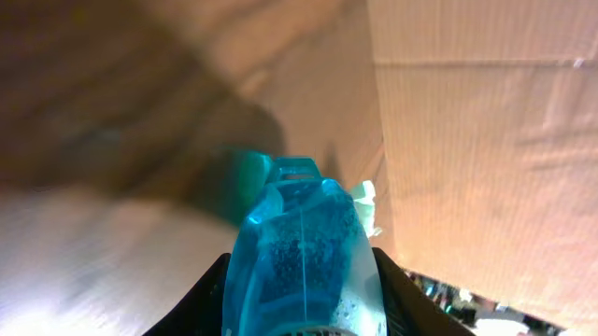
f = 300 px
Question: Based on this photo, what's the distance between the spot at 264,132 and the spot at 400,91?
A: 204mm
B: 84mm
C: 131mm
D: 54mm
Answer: A: 204mm

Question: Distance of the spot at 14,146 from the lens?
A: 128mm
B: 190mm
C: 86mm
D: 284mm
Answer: C: 86mm

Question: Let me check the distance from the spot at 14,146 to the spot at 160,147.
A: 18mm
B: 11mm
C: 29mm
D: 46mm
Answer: D: 46mm

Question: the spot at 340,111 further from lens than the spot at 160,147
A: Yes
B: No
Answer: A: Yes

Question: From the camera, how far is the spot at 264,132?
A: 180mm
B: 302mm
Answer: A: 180mm

